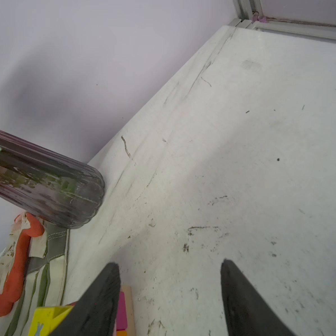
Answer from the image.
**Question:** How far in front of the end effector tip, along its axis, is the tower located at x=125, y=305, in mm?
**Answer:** 47 mm

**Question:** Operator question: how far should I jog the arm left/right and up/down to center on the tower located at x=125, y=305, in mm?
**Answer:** 41 mm to the left / 116 mm down

